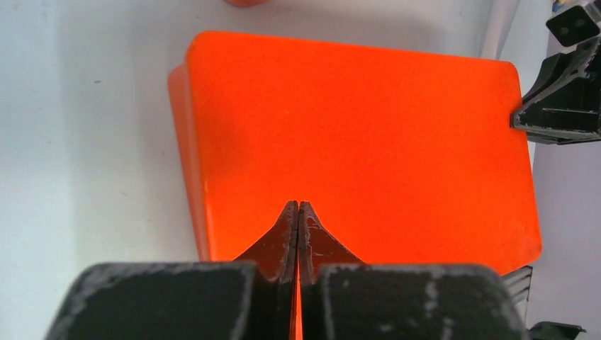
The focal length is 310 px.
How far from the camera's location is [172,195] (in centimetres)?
21.1

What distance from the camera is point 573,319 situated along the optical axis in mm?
644

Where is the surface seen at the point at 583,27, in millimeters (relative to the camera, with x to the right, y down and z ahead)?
(306, -156, 329)

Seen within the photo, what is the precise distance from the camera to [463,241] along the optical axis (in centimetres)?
26.3

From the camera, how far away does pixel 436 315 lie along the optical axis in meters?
0.030

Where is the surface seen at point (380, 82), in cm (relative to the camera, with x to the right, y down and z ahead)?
(6.0, -6.8, 23.2)

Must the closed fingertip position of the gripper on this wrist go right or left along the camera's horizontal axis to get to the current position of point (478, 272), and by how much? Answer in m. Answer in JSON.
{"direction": "right", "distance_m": 0.021}

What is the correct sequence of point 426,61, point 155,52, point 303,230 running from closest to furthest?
point 303,230, point 155,52, point 426,61

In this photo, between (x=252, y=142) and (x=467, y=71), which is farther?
(x=467, y=71)

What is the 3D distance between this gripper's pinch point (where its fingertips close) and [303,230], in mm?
46

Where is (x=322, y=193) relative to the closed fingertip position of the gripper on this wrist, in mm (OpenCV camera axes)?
(15, -3, 54)

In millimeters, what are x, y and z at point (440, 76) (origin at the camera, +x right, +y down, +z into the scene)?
(121, -83, 265)

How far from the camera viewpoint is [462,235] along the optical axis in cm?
26.3

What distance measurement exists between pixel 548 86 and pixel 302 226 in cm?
36.0

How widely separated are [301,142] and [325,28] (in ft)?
0.462

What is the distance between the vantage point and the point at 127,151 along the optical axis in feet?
0.631

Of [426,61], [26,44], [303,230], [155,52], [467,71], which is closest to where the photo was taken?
[303,230]

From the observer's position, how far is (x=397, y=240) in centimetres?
23.0

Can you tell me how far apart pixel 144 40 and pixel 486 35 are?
1.622 ft

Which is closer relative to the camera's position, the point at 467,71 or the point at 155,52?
the point at 155,52

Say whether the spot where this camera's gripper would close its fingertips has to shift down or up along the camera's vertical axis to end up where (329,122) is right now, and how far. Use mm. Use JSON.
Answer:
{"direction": "up", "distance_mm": 51}

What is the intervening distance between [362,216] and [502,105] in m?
0.206

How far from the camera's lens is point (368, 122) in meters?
0.225

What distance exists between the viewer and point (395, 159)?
235 millimetres

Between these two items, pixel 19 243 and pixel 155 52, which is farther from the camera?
pixel 155 52

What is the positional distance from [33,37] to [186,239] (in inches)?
5.77

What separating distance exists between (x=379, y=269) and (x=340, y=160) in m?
0.180
